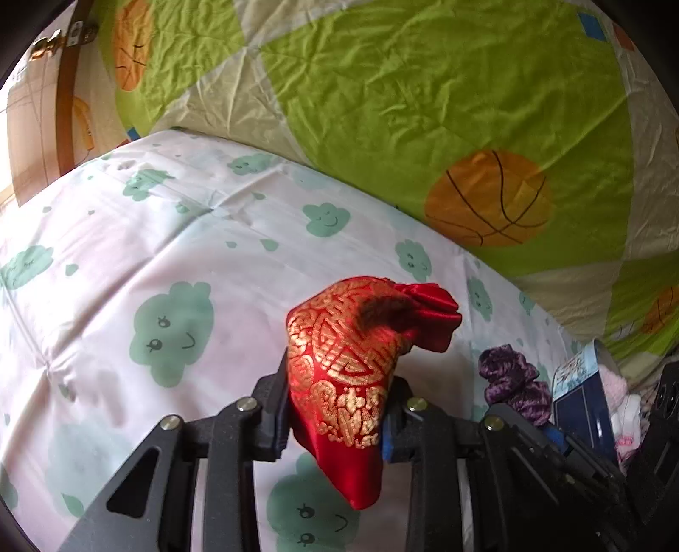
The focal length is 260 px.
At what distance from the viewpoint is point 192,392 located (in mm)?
103

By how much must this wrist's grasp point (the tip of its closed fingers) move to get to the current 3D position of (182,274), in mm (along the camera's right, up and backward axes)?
(-92, 45, -11)

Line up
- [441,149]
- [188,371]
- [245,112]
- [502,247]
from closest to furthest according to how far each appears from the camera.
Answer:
[188,371]
[441,149]
[245,112]
[502,247]

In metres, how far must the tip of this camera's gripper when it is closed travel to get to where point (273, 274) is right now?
0.073

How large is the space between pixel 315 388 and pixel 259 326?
0.239ft

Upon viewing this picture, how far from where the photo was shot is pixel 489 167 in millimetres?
208

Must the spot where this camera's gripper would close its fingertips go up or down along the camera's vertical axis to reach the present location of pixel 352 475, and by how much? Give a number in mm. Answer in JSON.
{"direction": "down", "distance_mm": 27}

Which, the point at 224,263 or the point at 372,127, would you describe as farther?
the point at 372,127

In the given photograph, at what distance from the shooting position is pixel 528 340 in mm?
249

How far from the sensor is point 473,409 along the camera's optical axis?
6.06 inches

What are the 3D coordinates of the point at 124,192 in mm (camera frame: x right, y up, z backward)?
(-189, 89, -167)

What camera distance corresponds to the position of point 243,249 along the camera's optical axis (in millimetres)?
176

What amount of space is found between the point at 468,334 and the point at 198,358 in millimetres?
211

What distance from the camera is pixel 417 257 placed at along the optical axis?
0.259 meters

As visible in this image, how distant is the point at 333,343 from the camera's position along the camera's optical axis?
86 mm

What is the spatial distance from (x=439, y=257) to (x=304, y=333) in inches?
9.22

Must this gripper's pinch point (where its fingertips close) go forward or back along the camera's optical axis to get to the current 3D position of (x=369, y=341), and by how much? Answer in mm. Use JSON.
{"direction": "back", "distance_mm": 42}

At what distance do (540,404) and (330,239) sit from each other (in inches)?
8.01

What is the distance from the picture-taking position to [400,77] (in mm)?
174

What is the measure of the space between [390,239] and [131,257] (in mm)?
234

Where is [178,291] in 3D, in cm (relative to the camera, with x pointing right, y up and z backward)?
(-9.0, 0.0, -13.4)

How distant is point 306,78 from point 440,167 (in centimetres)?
16.6

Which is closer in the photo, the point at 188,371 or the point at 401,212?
the point at 188,371

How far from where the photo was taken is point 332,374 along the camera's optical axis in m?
0.080

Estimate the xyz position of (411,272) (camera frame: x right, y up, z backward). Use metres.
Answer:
(0.074, 0.017, -0.235)

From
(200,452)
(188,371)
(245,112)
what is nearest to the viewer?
(200,452)

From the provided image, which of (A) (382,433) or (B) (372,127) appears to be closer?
(A) (382,433)
